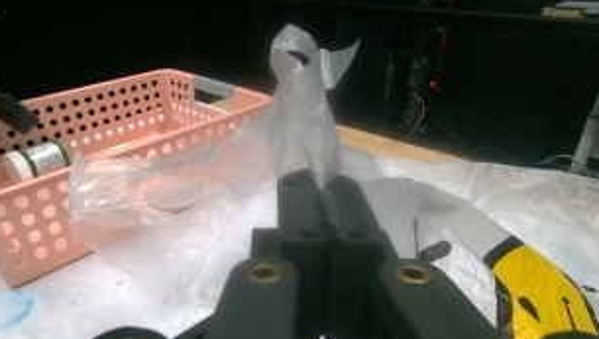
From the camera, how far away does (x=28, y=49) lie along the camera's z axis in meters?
0.939

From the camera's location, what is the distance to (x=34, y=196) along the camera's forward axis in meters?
0.293

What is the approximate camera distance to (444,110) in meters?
2.091

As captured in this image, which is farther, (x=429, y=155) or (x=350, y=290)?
(x=429, y=155)

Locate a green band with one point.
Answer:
(36, 159)

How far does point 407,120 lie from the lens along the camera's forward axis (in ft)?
6.716

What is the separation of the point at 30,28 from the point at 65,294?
86.3cm

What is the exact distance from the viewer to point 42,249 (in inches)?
12.29

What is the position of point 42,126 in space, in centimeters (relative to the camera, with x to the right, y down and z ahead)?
(-29.6, -5.0, 48.0)

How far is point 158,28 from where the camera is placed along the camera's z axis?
1.222m

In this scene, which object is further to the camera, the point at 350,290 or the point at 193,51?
the point at 193,51

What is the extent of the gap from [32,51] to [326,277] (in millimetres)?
1096

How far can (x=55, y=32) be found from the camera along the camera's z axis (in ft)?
3.226

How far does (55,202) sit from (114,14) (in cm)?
94.5

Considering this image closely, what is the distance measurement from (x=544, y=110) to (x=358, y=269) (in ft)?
6.066

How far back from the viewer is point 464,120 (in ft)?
6.568

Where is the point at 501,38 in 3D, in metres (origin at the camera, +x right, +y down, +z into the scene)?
(0.817, -0.530, 1.792)
